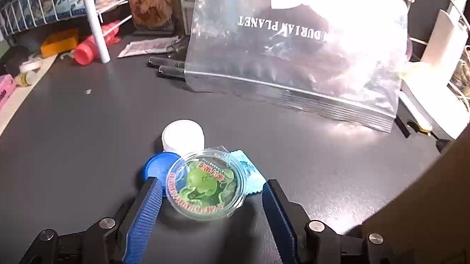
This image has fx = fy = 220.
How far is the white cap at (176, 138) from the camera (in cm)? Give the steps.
Real span ≈ 3.0 cm
Edges: (162, 141), (203, 133)
Span in the image = √((203 − 162)² + (141 − 133)²) = 42 px
Distance from the camera = focal length × real span ÷ span in the image = 220 × 3.0 ÷ 42 = 15.7 cm
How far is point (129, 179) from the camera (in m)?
0.148
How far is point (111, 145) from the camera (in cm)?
16.9
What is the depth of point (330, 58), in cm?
17.1
